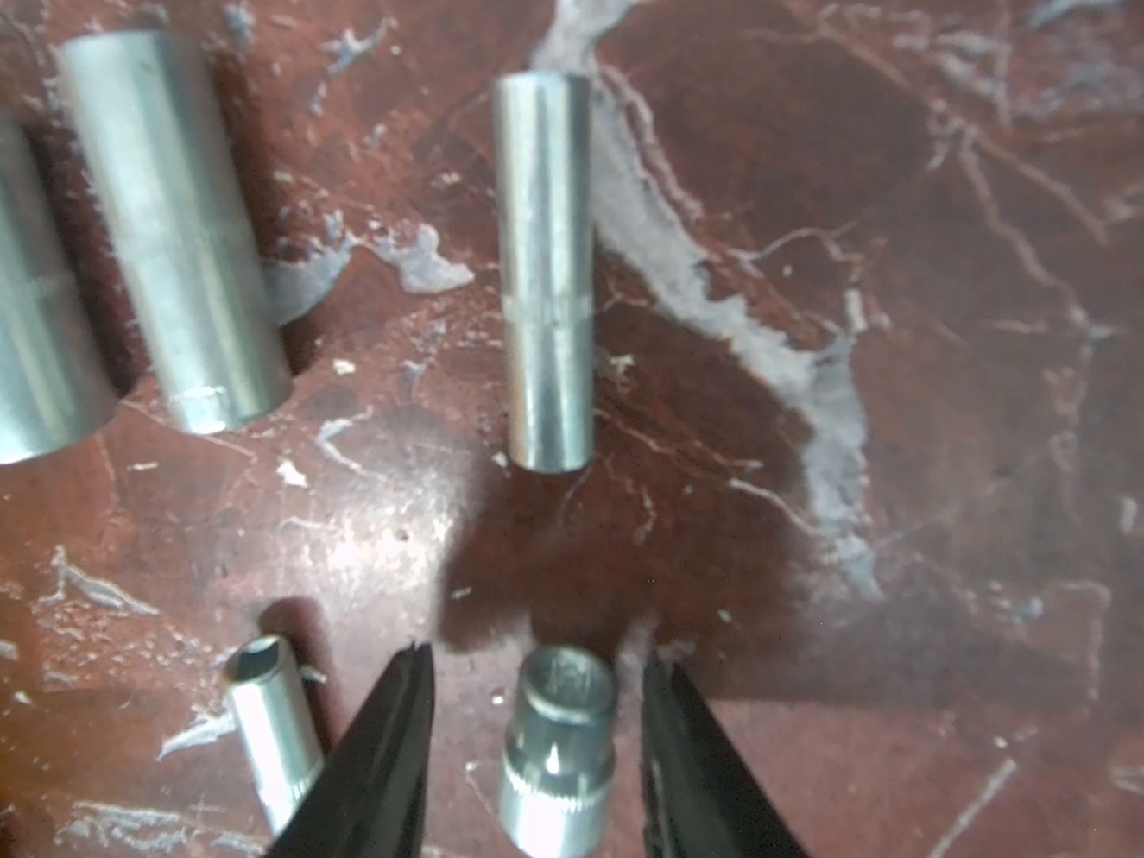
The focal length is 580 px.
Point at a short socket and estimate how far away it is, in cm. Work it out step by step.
Location: (556, 745)
Opposite edges: (503, 749), (615, 761)
Size in the image = sqrt((615 - 503)**2 + (761 - 749)**2) = 113 px
Physical size ~ 1.8 cm
Depth = focal length * physical size / size in the image = 580 * 1.8 / 113 = 9.2 cm
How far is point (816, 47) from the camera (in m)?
0.070
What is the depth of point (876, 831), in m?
0.100
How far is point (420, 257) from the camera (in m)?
0.086
